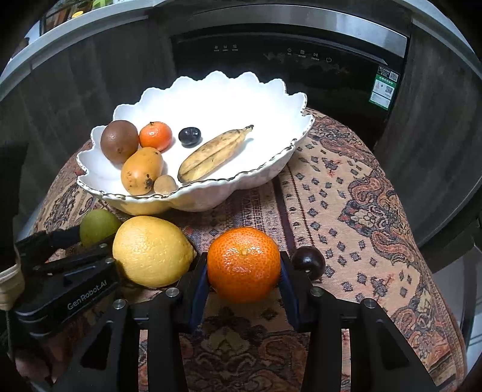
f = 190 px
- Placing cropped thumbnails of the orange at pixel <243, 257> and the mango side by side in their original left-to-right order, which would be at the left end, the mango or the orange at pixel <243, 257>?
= the mango
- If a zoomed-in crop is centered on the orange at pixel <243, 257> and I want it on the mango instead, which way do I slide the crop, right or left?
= left
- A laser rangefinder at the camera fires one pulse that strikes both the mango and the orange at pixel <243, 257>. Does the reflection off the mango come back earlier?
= no
